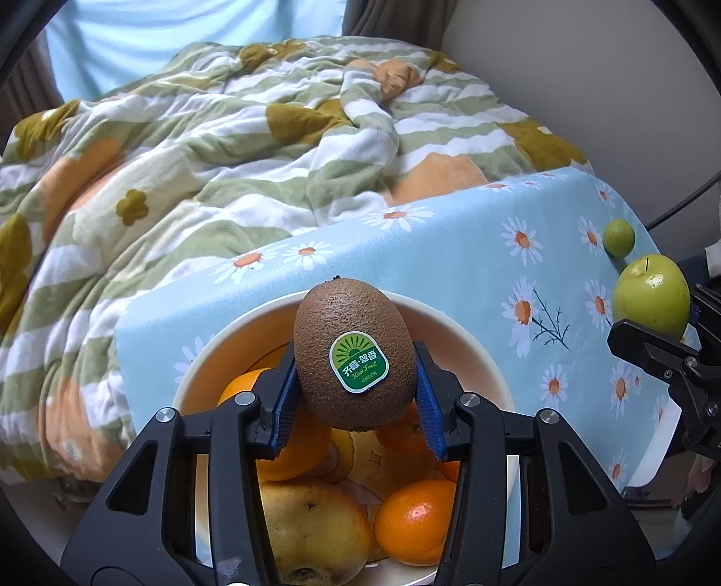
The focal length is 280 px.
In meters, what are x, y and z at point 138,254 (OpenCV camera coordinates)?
(-0.374, -0.035, 0.361)

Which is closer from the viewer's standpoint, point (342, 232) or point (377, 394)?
point (377, 394)

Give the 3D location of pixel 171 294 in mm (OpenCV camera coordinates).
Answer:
(-146, 15, 181)

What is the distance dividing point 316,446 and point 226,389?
49 millimetres

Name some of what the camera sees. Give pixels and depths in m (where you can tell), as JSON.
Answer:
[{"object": "yellow apple", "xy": [311, 537]}, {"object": "white bowl", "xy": [465, 337], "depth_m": 0.149}, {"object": "brown kiwi", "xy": [354, 352], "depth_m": 0.091}]

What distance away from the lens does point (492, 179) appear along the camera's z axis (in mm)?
488

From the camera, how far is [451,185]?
435 millimetres

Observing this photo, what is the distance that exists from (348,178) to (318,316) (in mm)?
331

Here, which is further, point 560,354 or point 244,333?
point 560,354

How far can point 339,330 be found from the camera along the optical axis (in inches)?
3.73

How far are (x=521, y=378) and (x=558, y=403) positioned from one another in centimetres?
5.2

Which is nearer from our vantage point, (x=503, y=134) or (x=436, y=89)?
(x=503, y=134)

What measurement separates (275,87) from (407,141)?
381 millimetres

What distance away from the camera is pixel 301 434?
0.105 m

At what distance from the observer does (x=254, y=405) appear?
0.241ft

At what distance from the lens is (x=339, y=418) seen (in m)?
0.090

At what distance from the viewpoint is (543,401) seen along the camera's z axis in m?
0.173

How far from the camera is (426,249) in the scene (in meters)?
0.213
